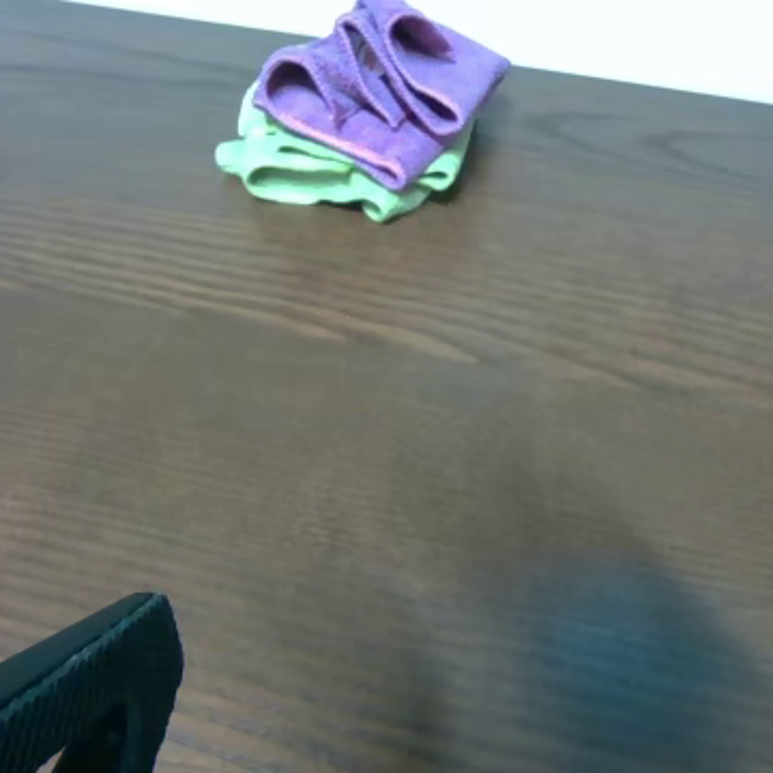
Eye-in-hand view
Should you shift left or right to be lined up with the purple cloth at pixel <381, 89>?
(A) right
(B) left
(B) left
How should the TCP move vertically in its camera image, up or down, to point straight at the lime-green cloth at pixel <295, 172>?
(A) down
(B) up
(B) up
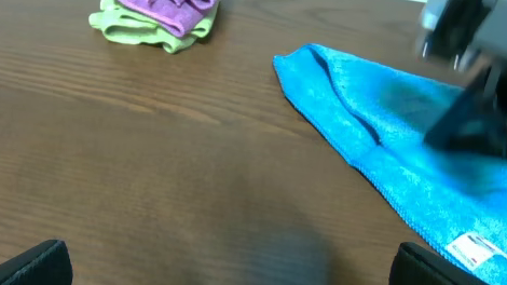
Should you shift left or right to be lined up with the white tag at pixel <470, 248>?
(A) right
(B) left
(A) right
How should the TCP move vertically in its camera image, up or down, to point straight at the lime-green cloth at pixel <128, 28>?
(A) up
(B) down
(A) up
